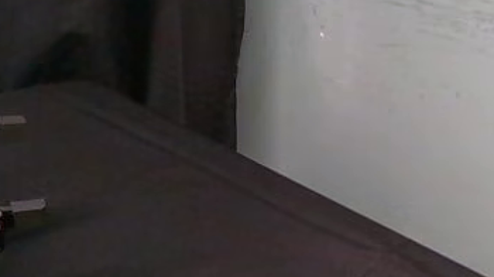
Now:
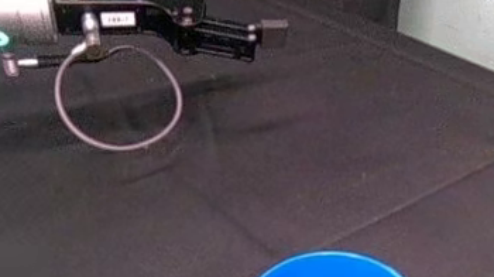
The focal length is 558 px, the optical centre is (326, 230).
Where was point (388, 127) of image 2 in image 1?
out of view
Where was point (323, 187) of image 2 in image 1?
out of view
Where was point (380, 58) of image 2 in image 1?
[201, 184]
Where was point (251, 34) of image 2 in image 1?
out of view
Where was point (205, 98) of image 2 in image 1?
out of view
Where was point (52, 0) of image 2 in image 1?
out of view
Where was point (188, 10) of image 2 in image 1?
out of view
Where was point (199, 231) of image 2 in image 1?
out of view
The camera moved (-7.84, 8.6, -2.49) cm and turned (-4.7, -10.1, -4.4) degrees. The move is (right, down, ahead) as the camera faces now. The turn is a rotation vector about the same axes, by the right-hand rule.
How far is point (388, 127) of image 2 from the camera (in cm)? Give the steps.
Same point in image 1: out of view, so can't triangulate
Depth: about 47.8 cm
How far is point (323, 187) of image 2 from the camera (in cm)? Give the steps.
Same point in image 1: out of view, so can't triangulate
Depth: about 40.6 cm
